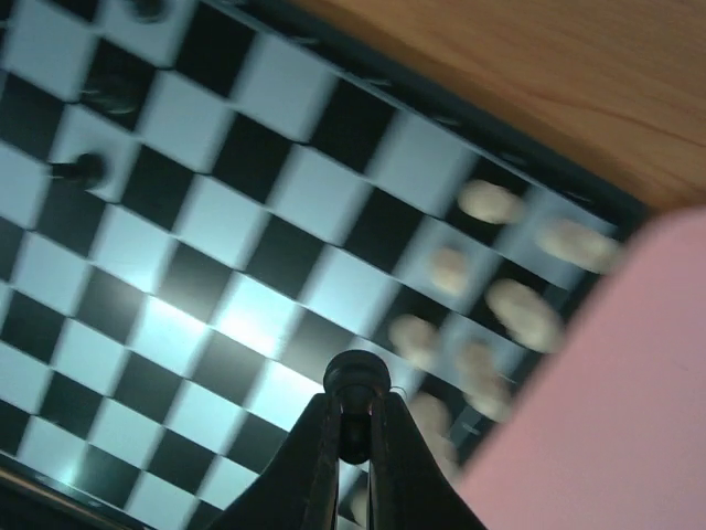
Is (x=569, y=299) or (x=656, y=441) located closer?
(x=569, y=299)

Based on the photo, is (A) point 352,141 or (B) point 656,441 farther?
(B) point 656,441

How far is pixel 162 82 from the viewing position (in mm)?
179

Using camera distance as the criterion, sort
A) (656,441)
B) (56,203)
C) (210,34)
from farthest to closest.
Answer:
(656,441) > (56,203) > (210,34)

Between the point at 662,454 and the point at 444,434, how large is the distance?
0.117m

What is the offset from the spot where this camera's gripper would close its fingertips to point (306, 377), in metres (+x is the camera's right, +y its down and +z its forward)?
(-0.024, 0.020, 0.110)

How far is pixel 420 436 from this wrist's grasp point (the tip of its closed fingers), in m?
0.026

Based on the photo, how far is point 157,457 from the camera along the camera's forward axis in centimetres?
22.4

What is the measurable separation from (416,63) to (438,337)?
0.120m

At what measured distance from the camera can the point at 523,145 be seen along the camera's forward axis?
17.6cm

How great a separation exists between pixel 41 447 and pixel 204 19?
0.757 ft

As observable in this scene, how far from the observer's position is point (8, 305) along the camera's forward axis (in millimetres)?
209

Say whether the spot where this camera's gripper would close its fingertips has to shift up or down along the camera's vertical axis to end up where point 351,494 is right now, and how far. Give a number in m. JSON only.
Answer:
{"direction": "down", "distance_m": 0.083}

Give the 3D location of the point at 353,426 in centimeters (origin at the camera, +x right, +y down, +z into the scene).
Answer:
(0.0, 3.3, 8.7)

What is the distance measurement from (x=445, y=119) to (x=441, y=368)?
4.30 inches

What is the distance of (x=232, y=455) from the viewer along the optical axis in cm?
22.0

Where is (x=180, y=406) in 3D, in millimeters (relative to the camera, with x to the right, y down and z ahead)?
(-87, 71, 215)

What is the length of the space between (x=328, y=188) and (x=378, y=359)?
10.2 cm

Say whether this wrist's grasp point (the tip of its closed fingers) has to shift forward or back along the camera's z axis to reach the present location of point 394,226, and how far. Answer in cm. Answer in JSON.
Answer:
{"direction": "forward", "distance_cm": 9.1}

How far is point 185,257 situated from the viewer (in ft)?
0.642

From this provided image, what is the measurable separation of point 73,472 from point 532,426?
24.5 cm

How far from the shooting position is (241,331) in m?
0.202

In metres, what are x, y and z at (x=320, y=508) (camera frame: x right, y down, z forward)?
(-0.005, 0.036, 0.063)

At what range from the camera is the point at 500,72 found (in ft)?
0.599

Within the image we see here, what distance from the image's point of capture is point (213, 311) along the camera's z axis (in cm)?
20.1

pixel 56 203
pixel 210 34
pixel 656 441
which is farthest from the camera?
pixel 656 441
